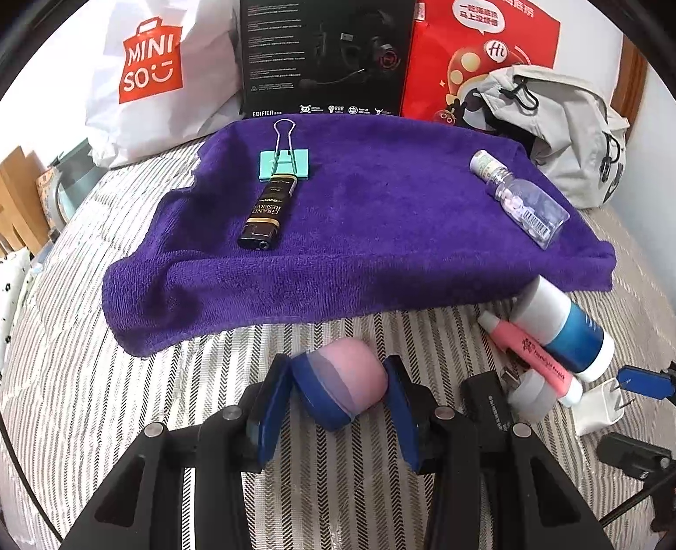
The distance from the camera to the purple towel seen at x=363, y=235 comes out to 17.5 centimetres.
The distance from the camera to the teal binder clip seen at x=285, y=163 comes out to 21.1 centimetres.
The distance from the camera to the point at x=343, y=438 comes out to 10.3 centimetres.
The distance from the camera to the black lighter seen at x=266, y=213 comes out to 17.1 centimetres.
The distance from the camera to the point at x=122, y=241 comes out to 17.8 centimetres.
